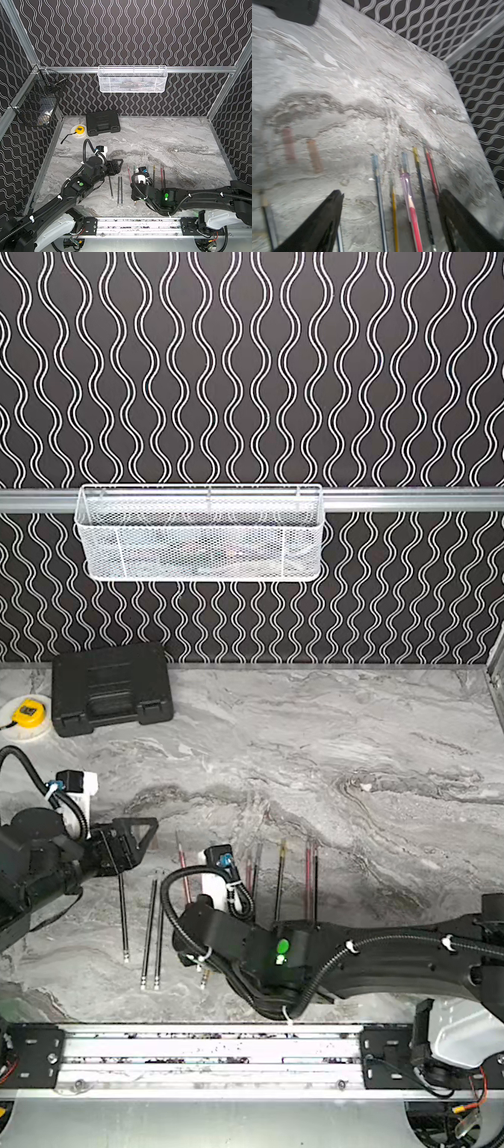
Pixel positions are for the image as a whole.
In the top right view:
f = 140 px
offset from gripper axis to the red pencil @ x=413, y=218:
right 1.7 inches / down 7.6 inches
the red pencil @ x=413, y=218 distance along gripper axis:
3.9 inches
